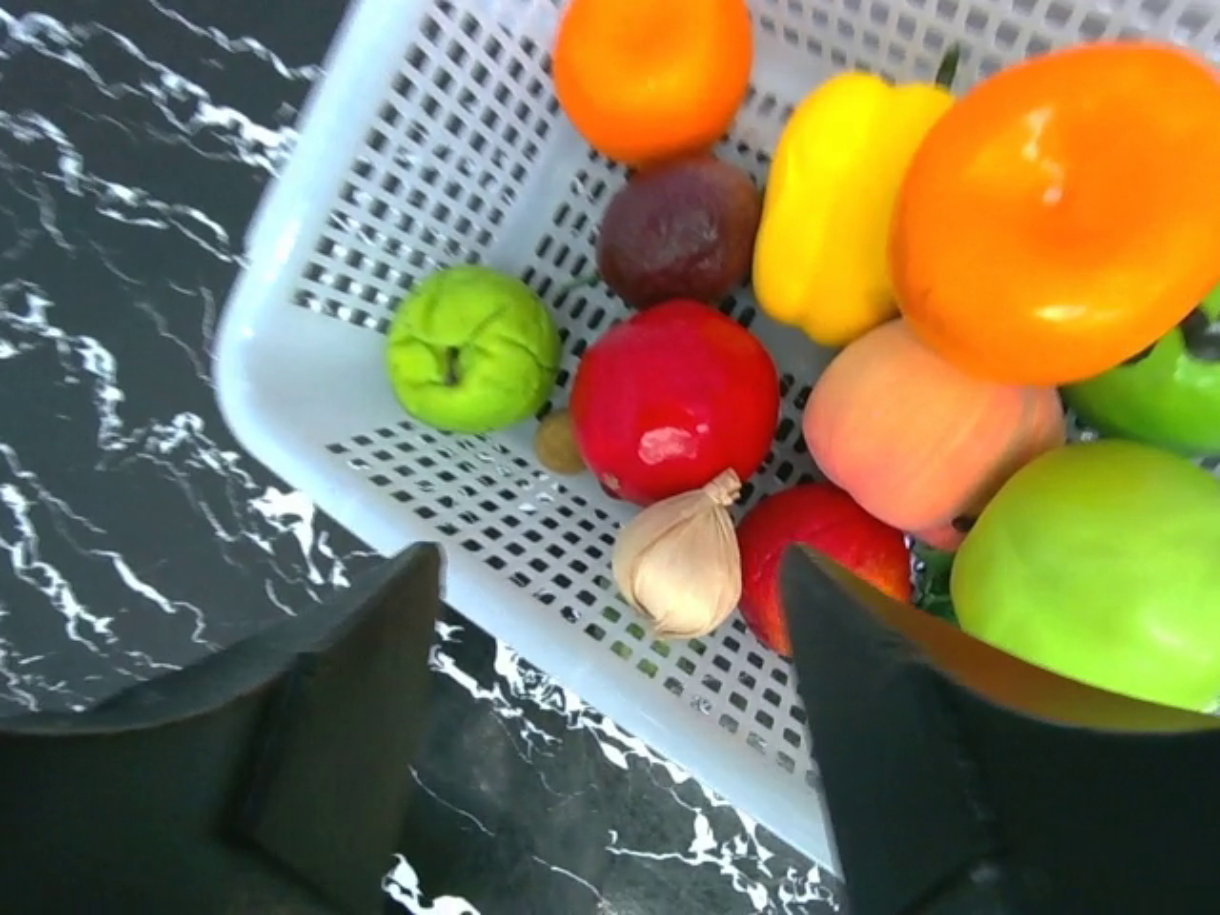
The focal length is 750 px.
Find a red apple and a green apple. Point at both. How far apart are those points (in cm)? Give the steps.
Red apple: pixel (675, 389), depth ≈ 25.1 cm
Green apple: pixel (471, 357), depth ≈ 27.3 cm
Difference in the image plane ≈ 7.4 cm
Depth difference = 27.3 − 25.1 = 2.2 cm
Total distance = √(difference in the image plane² + depth difference²) = √(7.4² + 2.2²) = 7.7 cm
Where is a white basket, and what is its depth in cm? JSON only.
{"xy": [439, 157], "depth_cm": 27.8}
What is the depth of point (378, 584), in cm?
11.9
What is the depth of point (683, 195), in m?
0.267
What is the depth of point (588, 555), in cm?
27.1
